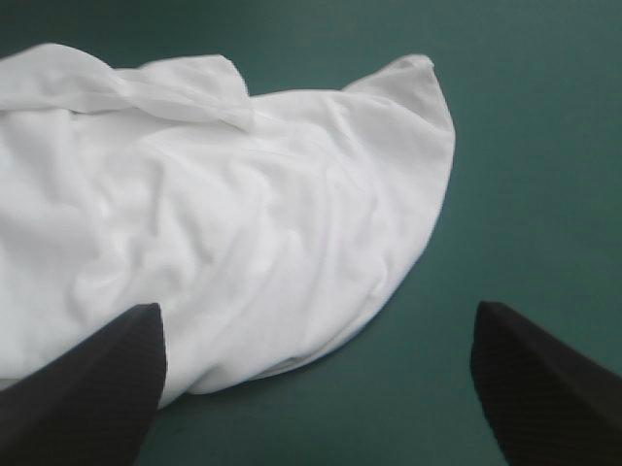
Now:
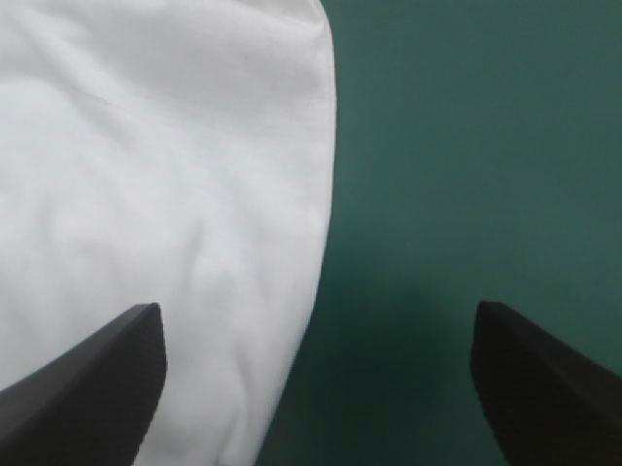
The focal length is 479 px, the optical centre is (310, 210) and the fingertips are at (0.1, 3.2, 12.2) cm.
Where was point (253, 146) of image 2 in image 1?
[406, 174]
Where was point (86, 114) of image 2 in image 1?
[335, 143]
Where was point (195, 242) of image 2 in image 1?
[375, 203]
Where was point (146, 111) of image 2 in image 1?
[360, 149]
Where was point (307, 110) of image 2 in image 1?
[437, 165]
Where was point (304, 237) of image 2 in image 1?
[425, 216]
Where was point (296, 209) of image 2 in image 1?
[423, 204]
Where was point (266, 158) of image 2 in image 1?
[412, 181]
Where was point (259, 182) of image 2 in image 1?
[407, 189]
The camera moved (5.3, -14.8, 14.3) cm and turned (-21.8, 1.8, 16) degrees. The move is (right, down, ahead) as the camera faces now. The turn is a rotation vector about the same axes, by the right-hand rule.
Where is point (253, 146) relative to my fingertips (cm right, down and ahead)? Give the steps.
Same point in image 1: (406, 174)
Lens distortion: small
With the camera's turn undone = (406, 174) rotated by (21.8, -1.8, -16) degrees = (358, -49)
Disparity in y = -49 - 146 = -195 px
Pixels from centre = -49 - 210 = -259 px
Depth = (focal length * move down - pixels from centre * move ahead) / disparity = (479 * (-14.8) - (-259) * 14.3) / (-195) = (-7089.2 - (-3703.7)) / (-195) = -3385.5 / (-195) = 17.4 cm
Right of the camera = (x - centre x) * depth / focal length = (253 - 310) * 17.4 / 479 = -2.1 cm
Down from the camera = (y - centre y) * depth / focal length = (146 - 210) * 17.4 / 479 = -2.3 cm
Offset = (right, down, depth) - fingertips = (-2.1, -2.3, 17.4) - (0.1, 3.2, 12.2) = (-2.2, -5.5, 5.2) cm
Between the fingers? no
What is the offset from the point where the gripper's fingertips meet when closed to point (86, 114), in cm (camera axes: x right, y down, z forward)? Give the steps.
Same point in image 1: (335, 143)
Lens distortion: small
With the camera's turn undone = (335, 143) rotated by (21.8, -1.8, -16) degrees = (272, -64)
Disparity in x = 272 - 86 = 186 px
Pixels from centre = 272 - 310 = -38 px
Depth = (focal length * move right - pixels from centre * move ahead) / disparity = (479 * 5.3 - (-38) * 14.3) / 186 = (2538.7 - (-543.4)) / 186 = 3082.1 / 186 = 16.6 cm
Right of the camera ~ -7.6 cm
Down from the camera ~ -3.3 cm
Offset = (right, down, depth) - fingertips = (-7.6, -3.3, 16.6) - (0.1, 3.2, 12.2) = (-7.7, -6.5, 4.4) cm
Between the fingers? no
